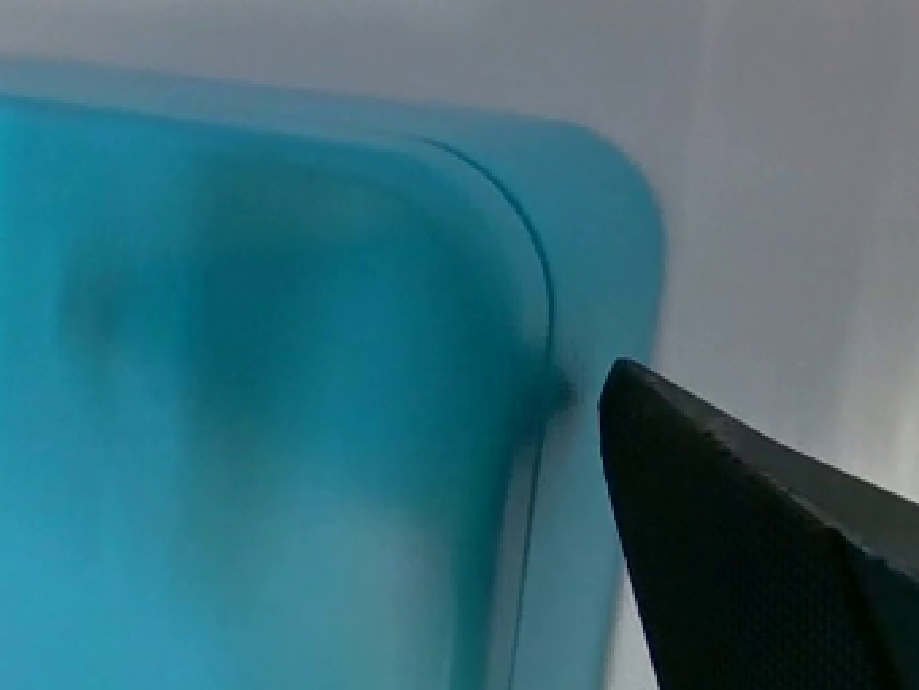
1. The teal box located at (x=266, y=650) within 2.8 cm of the fingers' ends? Reply YES or NO.
NO
